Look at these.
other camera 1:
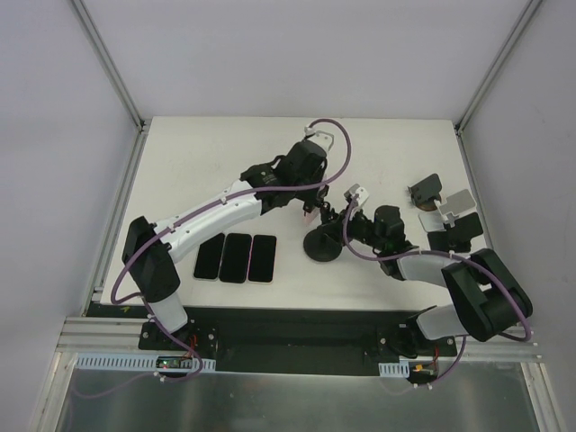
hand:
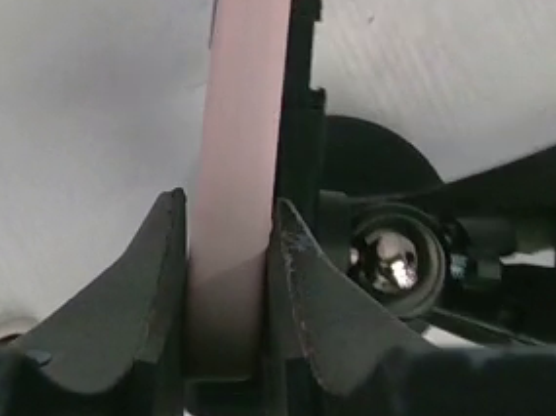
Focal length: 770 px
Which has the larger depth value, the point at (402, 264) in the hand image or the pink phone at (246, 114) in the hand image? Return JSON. {"result": "point at (402, 264) in the hand image"}
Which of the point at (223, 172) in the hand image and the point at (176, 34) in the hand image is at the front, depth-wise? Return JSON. {"result": "point at (223, 172) in the hand image"}
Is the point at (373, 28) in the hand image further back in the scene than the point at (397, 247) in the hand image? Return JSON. {"result": true}
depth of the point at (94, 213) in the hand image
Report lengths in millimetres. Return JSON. {"result_mm": 342}
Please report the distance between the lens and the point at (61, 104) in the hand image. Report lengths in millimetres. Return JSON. {"result_mm": 333}
